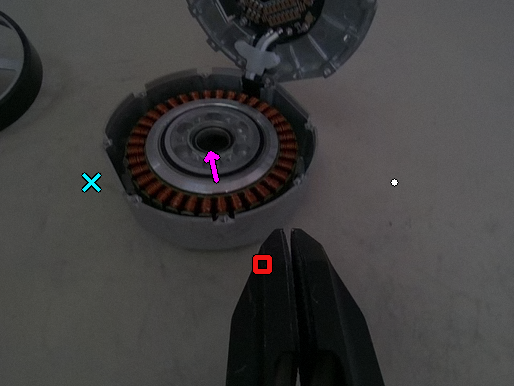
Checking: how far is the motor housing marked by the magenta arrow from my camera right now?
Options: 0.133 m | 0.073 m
0.133 m
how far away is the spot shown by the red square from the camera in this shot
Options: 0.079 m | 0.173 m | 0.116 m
0.079 m
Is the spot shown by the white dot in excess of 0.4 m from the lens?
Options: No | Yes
No
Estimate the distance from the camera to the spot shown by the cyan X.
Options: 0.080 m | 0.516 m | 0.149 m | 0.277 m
0.149 m
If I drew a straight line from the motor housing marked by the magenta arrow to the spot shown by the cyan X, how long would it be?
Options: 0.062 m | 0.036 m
0.062 m
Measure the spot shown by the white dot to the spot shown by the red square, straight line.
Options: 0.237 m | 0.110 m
0.110 m
